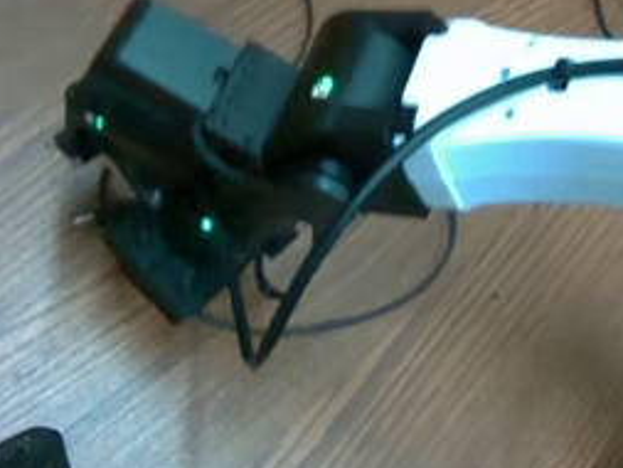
- the surface at (385,136) camera depth: 0.299 m
- the surface at (289,40) camera depth: 0.658 m
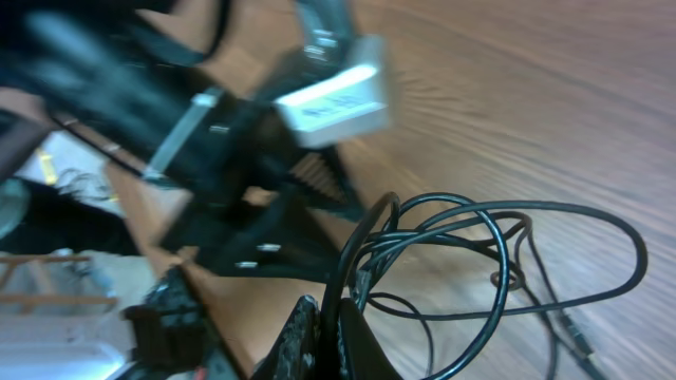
- the surface at (175,74) camera depth: 0.153 m
- the surface at (64,172) camera depth: 2.708 m
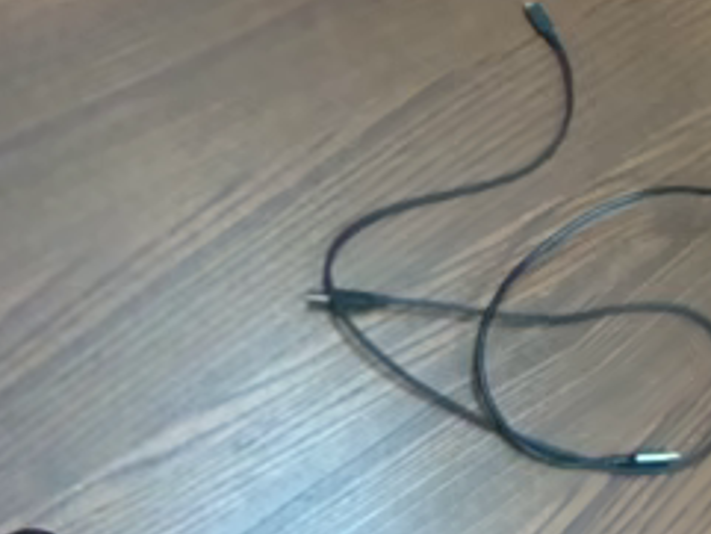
- the surface at (703,376) camera depth: 0.612 m
- the surface at (84,213) camera depth: 0.626 m
